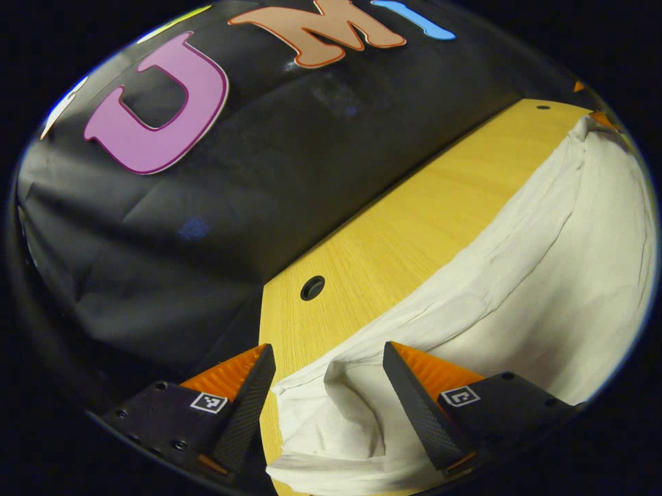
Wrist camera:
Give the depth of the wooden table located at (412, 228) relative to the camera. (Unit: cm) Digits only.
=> 32.3
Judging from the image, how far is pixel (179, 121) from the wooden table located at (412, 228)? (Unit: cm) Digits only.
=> 43.8
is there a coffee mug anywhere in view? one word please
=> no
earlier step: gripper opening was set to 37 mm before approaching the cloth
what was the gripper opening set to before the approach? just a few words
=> 37 mm
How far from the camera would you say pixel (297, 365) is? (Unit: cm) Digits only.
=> 24.4
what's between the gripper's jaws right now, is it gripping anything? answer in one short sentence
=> the jaws are open and don't seem to be gripping anything, with white cloth lying just beyond them.
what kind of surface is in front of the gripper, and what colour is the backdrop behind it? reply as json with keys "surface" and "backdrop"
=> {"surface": "light wood tabletop", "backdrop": "black"}
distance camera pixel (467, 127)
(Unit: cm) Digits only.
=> 38.4
